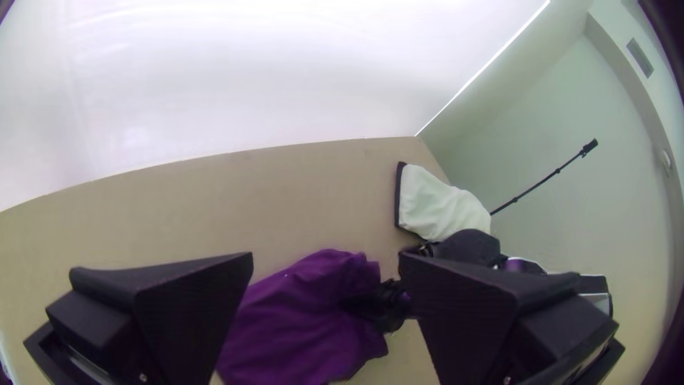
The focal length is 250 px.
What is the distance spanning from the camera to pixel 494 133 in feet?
4.80

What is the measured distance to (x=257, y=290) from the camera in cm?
31.6

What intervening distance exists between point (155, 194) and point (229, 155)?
153mm

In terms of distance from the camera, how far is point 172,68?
310mm

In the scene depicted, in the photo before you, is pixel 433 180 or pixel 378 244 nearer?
pixel 378 244

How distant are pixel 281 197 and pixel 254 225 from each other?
76 mm

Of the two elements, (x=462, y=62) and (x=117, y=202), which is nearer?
(x=117, y=202)

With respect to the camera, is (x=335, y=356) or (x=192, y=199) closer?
(x=335, y=356)

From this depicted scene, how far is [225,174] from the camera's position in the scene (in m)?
0.40

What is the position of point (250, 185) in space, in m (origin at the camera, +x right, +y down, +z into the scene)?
(-0.129, -0.020, 0.413)

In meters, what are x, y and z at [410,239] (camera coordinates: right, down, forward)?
(0.194, 0.096, 0.526)

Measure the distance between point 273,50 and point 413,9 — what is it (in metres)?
0.34

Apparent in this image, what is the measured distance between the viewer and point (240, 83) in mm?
421

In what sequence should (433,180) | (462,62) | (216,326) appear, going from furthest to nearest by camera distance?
(462,62) → (433,180) → (216,326)

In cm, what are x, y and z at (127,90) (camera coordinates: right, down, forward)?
(-33.5, -18.2, 28.6)

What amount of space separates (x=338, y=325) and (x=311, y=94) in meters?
0.49

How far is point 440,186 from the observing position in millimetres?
557

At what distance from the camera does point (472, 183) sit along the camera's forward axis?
1724 mm

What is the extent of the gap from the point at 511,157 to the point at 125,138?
6.711 feet

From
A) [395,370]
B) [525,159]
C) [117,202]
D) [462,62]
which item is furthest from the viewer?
[525,159]

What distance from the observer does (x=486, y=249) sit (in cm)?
21.9

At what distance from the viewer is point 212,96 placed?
1.358ft

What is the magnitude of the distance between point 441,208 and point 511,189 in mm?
1306
